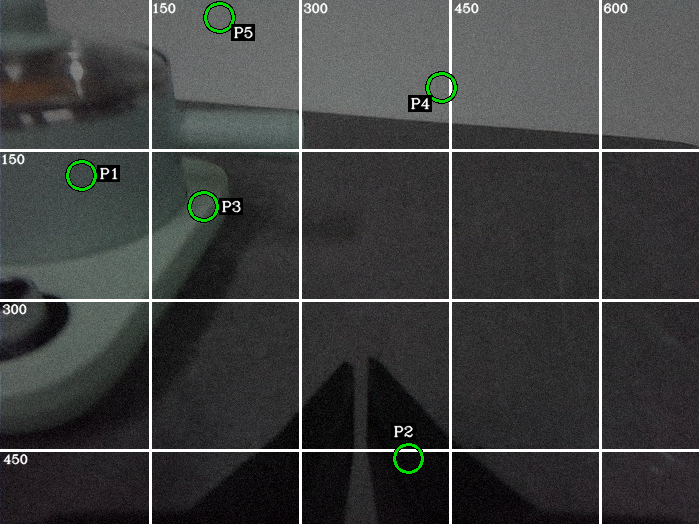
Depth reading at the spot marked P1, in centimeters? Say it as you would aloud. Twenty-six centimetres
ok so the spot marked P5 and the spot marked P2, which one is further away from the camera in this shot The spot marked P5
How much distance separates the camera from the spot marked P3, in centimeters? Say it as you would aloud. Thirty-five centimetres
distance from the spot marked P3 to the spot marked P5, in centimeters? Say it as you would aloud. Forty-three centimetres
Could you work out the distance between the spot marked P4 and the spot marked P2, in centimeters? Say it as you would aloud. Sixty-seven centimetres
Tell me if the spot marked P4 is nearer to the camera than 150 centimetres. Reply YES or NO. YES
